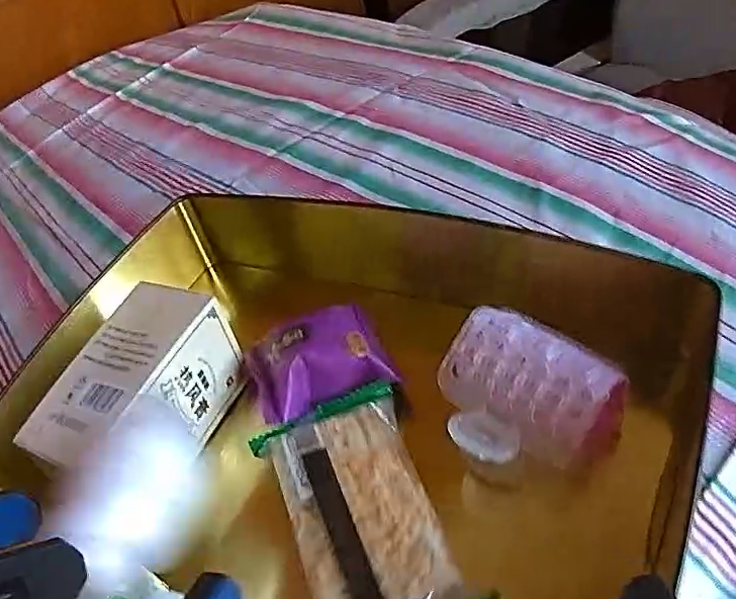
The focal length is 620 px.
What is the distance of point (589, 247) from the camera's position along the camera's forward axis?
23.5 cm

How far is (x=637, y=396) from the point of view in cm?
24.0

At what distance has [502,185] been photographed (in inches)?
14.28

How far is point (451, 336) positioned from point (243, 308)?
0.382 feet

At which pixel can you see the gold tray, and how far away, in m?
(697, 415), 0.180 m

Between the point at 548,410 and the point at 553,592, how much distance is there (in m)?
0.07

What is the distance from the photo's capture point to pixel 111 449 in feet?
0.70

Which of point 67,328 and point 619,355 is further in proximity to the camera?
point 67,328

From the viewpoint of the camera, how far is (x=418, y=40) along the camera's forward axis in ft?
1.81

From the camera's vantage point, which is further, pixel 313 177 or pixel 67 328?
pixel 313 177

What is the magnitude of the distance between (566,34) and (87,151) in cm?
77.3

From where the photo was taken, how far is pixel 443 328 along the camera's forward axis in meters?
0.29

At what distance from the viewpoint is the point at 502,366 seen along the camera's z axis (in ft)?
0.74

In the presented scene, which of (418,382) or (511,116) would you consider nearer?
(418,382)

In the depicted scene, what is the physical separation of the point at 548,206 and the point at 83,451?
266 mm

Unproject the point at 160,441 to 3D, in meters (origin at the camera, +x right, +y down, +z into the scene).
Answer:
(-0.081, 0.052, 0.227)

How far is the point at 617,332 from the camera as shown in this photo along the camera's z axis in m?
0.25

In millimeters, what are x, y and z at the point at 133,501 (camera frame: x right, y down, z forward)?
(-85, 68, 203)
